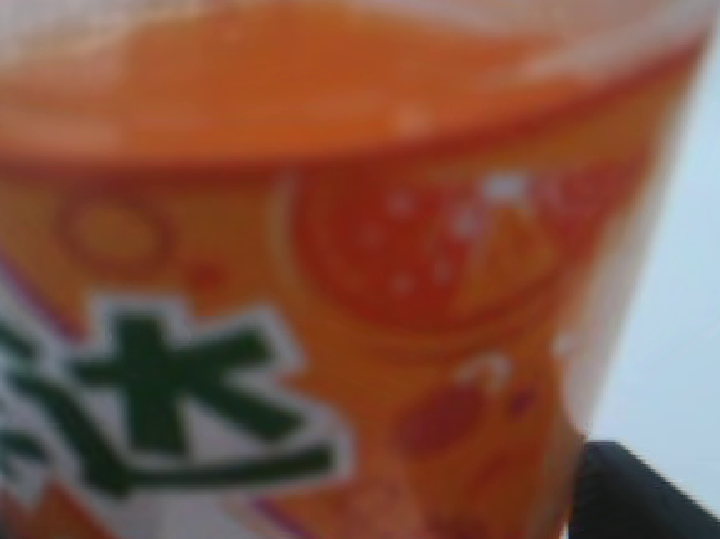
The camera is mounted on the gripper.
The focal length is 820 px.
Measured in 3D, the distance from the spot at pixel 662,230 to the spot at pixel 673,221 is 0.3 inches.
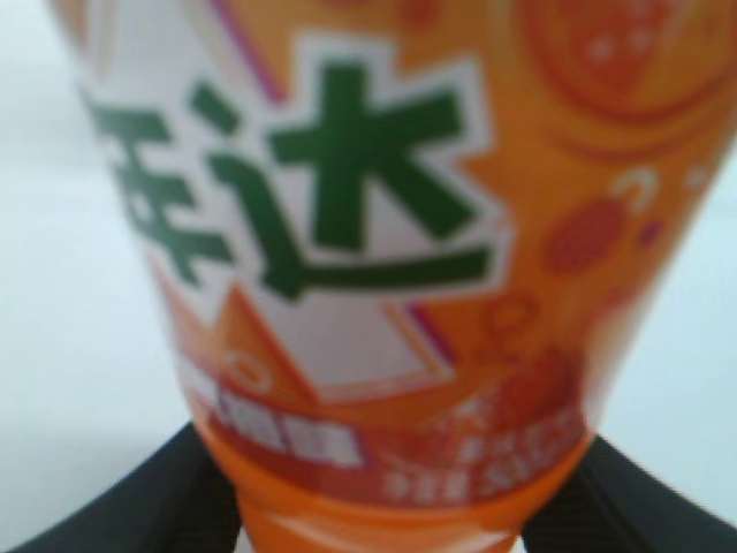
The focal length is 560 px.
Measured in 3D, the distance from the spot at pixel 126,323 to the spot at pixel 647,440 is 7.1 inches.
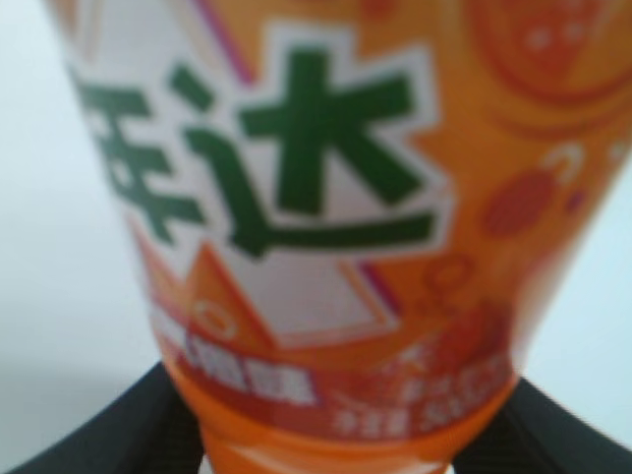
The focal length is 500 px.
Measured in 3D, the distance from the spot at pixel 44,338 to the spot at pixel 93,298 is 0.9 inches.
